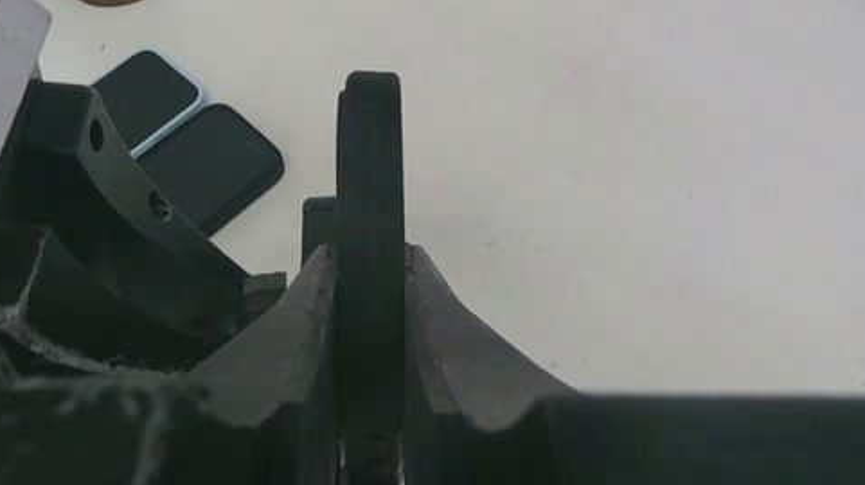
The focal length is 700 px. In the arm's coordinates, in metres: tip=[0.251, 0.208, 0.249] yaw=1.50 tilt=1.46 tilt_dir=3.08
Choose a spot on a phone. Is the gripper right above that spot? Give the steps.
Phone: pixel (373, 153)
Where the gripper would land: (371, 262)
Gap right in the picture: about 0.003 m
Gap up in the picture: about 0.007 m
Picture right, in the arm's axes = (cos(yaw), sin(yaw)) = (cos(1.50), sin(1.50)) = (0.071, 0.997)
Picture up, in the arm's axes = (-sin(yaw), cos(yaw)) = (-0.997, 0.071)
Move = gap right * picture right + gap up * picture up = 0.003 * (0.071, 0.997) + 0.007 * (-0.997, 0.071) = (-0.007, 0.003) m
New position = tip + move = (0.251, 0.208) + (-0.007, 0.003) = (0.244, 0.211) m
Length of the move = sqrt((-0.007)^2 + 0.003^2) = 0.008 m
Lined up (within 0.02 m)? 0.008 < 0.02, so yes
